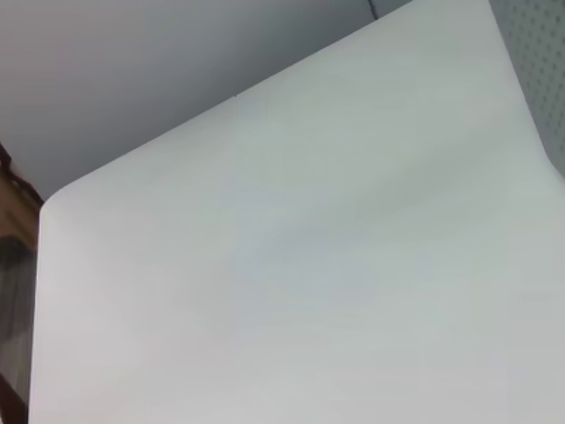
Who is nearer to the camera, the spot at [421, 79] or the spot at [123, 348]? The spot at [123, 348] is the nearer one.
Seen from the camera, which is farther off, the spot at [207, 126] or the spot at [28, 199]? I'd go with the spot at [28, 199].
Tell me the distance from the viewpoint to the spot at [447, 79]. Estimated at 62.1 cm.
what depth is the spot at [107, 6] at Estimated at 79.0 cm.
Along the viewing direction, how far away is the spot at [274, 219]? 57.6 cm, roughly.
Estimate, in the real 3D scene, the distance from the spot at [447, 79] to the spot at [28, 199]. Somewhere around 195.0 cm.
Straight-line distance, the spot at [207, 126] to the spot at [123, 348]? I'd say 26.8 cm.
